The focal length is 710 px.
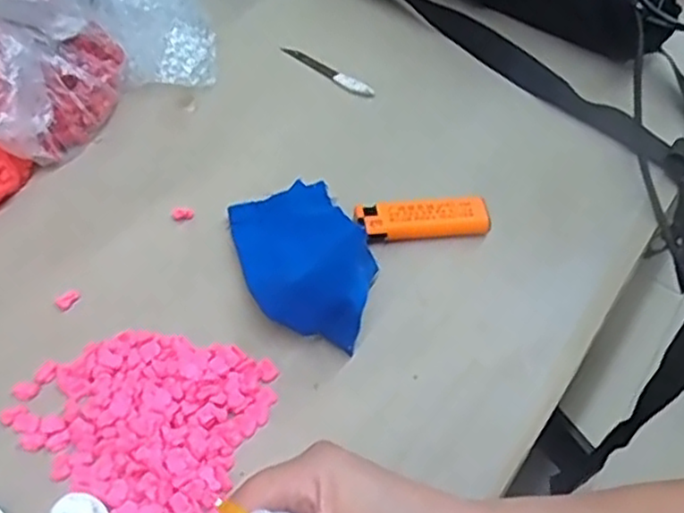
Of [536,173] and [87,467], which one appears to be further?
[536,173]

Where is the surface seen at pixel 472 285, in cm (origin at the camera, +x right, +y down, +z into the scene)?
(7.7, 1.7, 41.5)

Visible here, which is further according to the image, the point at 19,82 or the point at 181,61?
the point at 181,61

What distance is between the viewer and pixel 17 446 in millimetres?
334

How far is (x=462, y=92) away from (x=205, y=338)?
275 mm

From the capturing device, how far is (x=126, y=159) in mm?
459

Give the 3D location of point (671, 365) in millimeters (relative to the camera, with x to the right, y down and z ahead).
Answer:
(234, 77, 503)

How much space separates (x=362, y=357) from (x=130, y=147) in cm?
21.6

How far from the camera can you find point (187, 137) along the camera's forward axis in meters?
0.474

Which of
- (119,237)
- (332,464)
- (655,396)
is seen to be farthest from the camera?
(655,396)

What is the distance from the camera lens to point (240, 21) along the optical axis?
546 millimetres

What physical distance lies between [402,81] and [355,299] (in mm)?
232

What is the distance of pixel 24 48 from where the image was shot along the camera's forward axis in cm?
41.8

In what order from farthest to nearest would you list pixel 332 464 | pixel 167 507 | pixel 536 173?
pixel 536 173, pixel 167 507, pixel 332 464

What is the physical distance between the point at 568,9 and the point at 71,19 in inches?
14.63

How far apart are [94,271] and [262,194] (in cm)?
11.0

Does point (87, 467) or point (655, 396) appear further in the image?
point (655, 396)

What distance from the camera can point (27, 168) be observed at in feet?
1.423

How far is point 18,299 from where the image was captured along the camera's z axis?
38.8 cm

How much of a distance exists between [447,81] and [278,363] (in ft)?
0.895

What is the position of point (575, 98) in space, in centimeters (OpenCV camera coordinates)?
(17.3, -11.7, 52.4)

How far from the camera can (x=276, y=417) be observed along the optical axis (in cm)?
35.4

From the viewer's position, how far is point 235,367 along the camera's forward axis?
362mm
